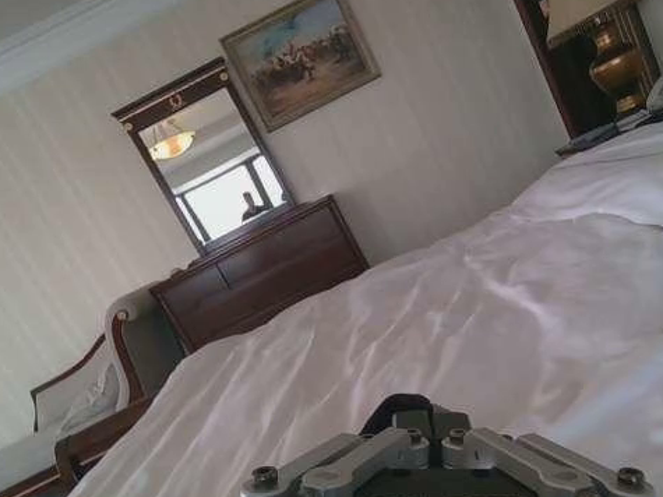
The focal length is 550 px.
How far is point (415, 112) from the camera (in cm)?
343.9
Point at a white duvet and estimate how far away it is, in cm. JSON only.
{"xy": [638, 316], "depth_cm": 57.3}
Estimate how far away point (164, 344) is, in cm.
320.9
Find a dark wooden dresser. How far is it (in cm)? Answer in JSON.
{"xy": [300, 253], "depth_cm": 303.5}
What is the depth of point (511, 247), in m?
1.130
